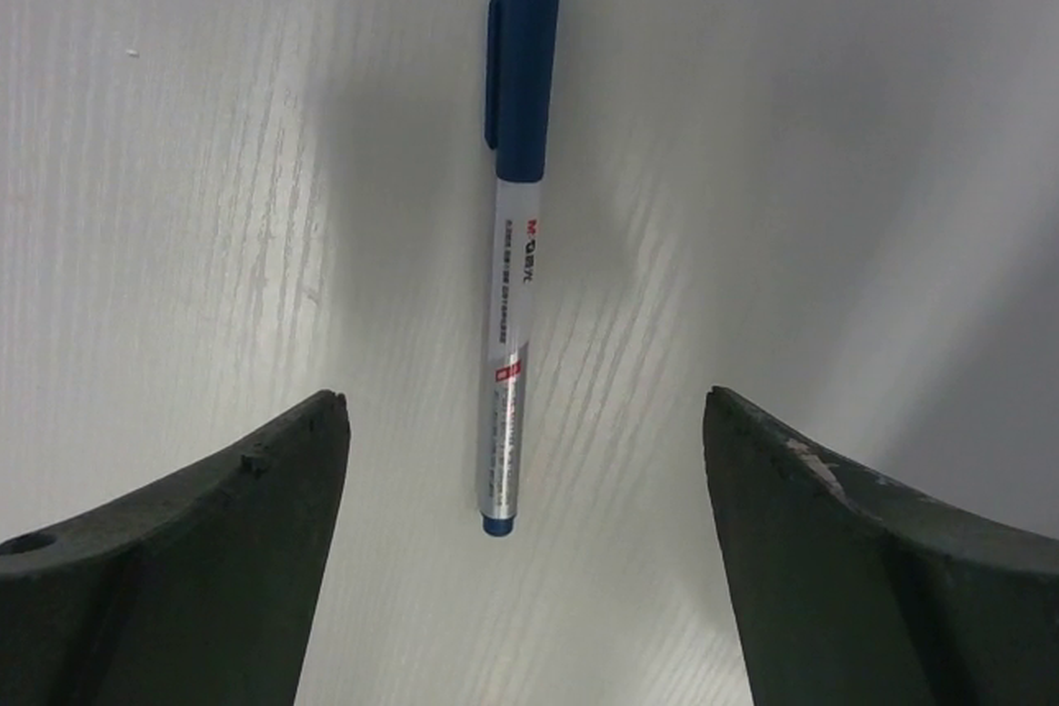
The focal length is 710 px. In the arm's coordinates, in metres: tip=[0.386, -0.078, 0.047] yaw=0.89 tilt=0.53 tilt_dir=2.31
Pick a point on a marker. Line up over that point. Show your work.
Marker: pixel (514, 247)
Spot straight below the gripper: (514, 350)
Gap right in the picture ~ 0.001 m
Gap up in the picture ~ 0.026 m
Picture right, in the arm's axes = (cos(yaw), sin(yaw)) = (cos(0.89), sin(0.89)) = (0.629, 0.777)
Picture up, in the arm's axes = (-sin(yaw), cos(yaw)) = (-0.777, 0.629)
Move = gap right * picture right + gap up * picture up = 0.001 * (0.629, 0.777) + 0.026 * (-0.777, 0.629) = (-0.020, 0.017) m
Target = tip + move = (0.386, -0.078) + (-0.020, 0.017) = (0.366, -0.061) m
Length of the move = sqrt((-0.020)**2 + 0.017**2) = 0.026 m
Lined up already (within 0.02 m)? 0.026 >= 0.02, so no
